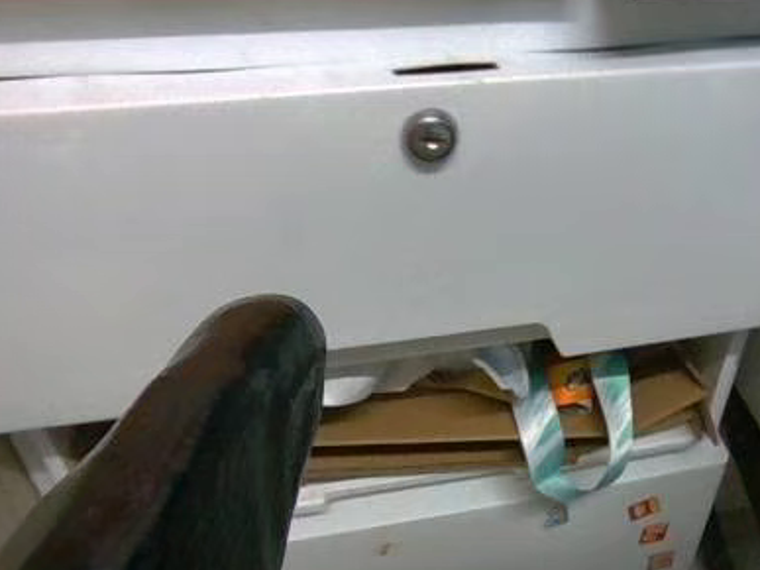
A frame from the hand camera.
Quick one: depth of the top drawer? about 0.334 m
Quick one: is the round lock under 0.04 m wide? yep
what depth is the round lock at about 0.294 m
